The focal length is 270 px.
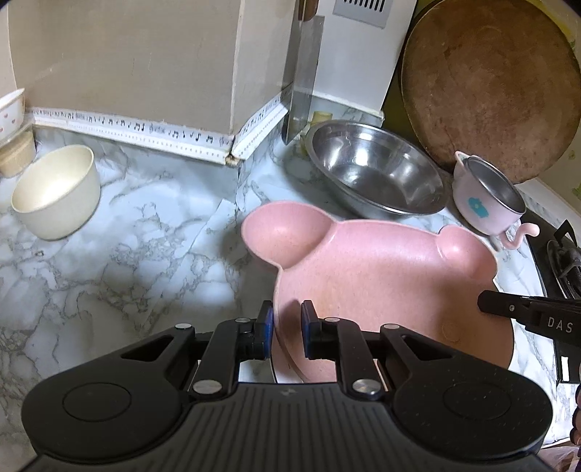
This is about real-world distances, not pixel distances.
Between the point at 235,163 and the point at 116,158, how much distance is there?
0.175m

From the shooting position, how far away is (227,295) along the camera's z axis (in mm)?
221

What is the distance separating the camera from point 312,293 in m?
0.185

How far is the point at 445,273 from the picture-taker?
210 millimetres

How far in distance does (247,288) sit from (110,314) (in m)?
0.123

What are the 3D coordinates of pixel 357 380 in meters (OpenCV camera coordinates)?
(0.018, 0.035, 0.061)

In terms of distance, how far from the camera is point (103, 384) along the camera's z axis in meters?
0.051

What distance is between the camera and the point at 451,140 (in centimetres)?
38.1

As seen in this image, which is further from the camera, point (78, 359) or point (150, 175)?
point (150, 175)

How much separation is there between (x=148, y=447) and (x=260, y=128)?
29.9cm

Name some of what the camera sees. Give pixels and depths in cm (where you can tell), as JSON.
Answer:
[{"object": "pink bear-shaped plate", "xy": [381, 287], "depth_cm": 20.6}, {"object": "cleaver", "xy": [303, 76], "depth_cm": 33.0}, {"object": "round wooden board", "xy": [490, 84], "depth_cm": 27.8}, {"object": "cream bowl", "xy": [56, 192]}, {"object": "steel bowl", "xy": [374, 171], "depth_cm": 36.5}]

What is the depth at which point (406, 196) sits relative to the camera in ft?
1.116

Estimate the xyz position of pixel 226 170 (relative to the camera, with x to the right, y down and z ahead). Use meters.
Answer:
(-0.060, -0.069, 0.254)

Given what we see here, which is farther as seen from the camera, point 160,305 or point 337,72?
point 337,72

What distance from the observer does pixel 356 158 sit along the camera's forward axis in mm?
364

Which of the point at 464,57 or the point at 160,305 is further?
the point at 464,57

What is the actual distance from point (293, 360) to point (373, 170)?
30.7 centimetres

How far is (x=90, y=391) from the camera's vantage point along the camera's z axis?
0.155 ft
